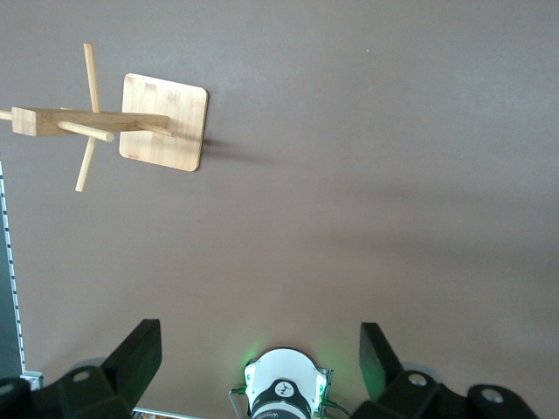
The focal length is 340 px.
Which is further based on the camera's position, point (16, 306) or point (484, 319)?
point (16, 306)

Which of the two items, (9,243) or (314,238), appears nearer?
(314,238)

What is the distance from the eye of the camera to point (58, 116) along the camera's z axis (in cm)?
36.3

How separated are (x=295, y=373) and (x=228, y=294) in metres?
0.220

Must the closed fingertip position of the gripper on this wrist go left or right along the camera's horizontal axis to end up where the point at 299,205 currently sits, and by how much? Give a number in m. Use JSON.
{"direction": "right", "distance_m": 0.044}

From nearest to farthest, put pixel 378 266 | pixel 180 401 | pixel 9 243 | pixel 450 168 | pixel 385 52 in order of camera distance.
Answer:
pixel 385 52
pixel 450 168
pixel 378 266
pixel 9 243
pixel 180 401

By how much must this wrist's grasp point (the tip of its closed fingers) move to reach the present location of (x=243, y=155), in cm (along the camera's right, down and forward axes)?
(-6.6, -17.5, 50.2)

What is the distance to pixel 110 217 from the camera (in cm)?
72.4

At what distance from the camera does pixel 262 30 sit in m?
0.606

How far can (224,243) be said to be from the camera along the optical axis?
718 millimetres

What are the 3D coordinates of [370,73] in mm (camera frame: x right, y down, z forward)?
(160, -252, 609)

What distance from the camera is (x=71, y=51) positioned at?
2.108 feet

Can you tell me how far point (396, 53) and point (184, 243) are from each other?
1.819 feet

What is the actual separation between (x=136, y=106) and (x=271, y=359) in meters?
0.597

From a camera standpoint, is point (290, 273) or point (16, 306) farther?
point (16, 306)

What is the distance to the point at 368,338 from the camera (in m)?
0.137

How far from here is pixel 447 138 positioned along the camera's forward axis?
626mm

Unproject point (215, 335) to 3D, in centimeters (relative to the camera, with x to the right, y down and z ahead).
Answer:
(-15.4, 28.2, 77.8)

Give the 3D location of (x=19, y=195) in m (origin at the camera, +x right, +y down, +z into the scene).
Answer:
(-0.570, -0.039, 0.728)

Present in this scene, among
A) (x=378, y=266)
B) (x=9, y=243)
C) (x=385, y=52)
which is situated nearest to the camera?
(x=385, y=52)

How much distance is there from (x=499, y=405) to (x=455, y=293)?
2.269ft

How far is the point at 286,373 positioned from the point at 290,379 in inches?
0.66

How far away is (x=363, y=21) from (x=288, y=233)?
41.5 cm

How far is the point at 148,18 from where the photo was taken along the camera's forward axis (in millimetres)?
616

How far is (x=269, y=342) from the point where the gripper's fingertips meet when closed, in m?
0.650

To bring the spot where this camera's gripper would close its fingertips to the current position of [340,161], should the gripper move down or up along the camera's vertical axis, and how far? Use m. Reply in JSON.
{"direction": "up", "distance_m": 0.161}

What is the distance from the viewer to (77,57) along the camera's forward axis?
644 millimetres
